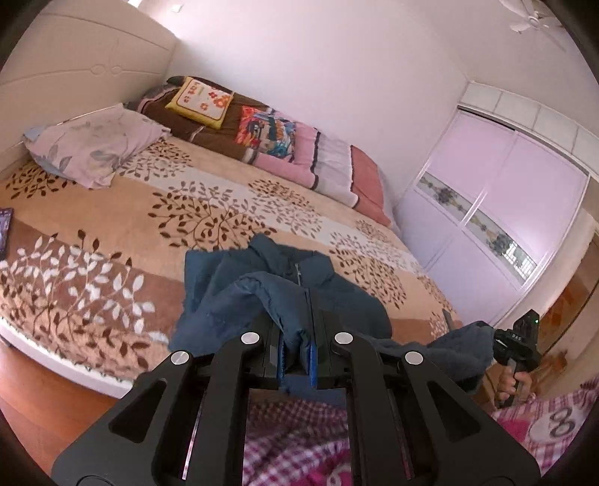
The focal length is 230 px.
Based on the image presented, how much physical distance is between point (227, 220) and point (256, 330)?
604mm

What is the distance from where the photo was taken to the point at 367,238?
1178 millimetres

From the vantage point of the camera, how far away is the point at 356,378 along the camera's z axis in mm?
55

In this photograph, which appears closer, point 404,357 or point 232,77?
point 404,357

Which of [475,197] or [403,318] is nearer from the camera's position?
[403,318]

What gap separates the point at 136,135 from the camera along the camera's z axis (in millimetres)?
673

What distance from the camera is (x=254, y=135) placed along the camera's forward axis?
1.208 metres

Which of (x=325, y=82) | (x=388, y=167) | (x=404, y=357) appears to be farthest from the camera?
(x=388, y=167)

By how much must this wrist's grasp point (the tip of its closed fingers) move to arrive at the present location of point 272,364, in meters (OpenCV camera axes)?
(-0.008, 0.008, -0.061)

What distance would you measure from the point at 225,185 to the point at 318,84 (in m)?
1.286

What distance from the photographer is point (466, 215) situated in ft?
5.430

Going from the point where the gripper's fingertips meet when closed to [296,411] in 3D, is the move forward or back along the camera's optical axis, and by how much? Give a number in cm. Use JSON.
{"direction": "forward", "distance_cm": 17.7}

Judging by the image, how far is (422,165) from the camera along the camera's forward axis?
2.196 meters

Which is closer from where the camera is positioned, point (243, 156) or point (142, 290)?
point (142, 290)

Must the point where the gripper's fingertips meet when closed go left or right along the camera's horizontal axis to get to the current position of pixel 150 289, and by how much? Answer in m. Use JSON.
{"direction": "left", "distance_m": 0.265}

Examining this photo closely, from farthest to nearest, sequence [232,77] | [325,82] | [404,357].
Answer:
1. [325,82]
2. [232,77]
3. [404,357]

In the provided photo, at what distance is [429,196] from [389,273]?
161.6cm

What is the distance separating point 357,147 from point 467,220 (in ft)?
3.982

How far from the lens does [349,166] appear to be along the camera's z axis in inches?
65.09

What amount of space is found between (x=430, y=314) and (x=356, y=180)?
1.119m

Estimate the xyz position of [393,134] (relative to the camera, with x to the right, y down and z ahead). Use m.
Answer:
(0.942, -1.017, 1.896)

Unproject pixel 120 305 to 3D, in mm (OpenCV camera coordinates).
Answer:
(-297, 113, 290)

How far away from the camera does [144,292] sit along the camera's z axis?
33.6cm

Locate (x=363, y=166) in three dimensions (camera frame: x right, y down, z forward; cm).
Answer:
(56.7, -60.4, 178.5)

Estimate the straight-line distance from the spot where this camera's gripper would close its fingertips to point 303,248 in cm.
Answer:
62.5

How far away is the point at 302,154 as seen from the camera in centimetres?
142.6

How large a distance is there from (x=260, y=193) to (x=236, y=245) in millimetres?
407
